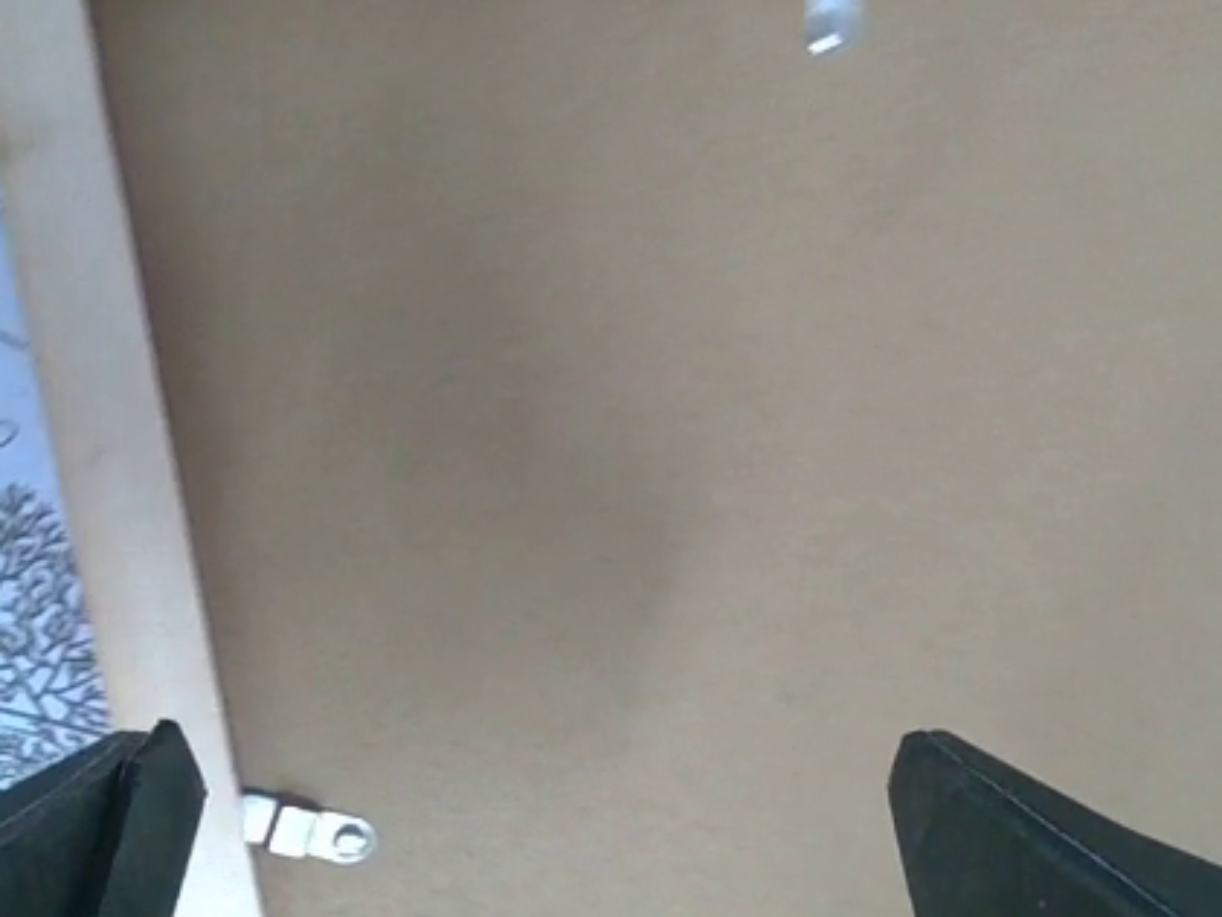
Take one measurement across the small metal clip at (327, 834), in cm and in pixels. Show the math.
Physical size ≈ 2.2 cm
Endpoints: (241, 819), (375, 843)
Apparent size = √((375 − 241)² + (843 − 819)²) = 136 px
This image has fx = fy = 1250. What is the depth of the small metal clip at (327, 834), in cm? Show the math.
Depth = focal length × physical size ÷ apparent size = 1250 × 2.2 ÷ 136 = 20.2 cm
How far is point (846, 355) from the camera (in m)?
0.212
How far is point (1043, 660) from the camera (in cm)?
23.6
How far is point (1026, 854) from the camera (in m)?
0.107
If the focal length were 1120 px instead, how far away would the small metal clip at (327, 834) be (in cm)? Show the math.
Depth = focal length × physical size ÷ apparent size = 1120 × 2.2 ÷ 136 = 18.1 cm
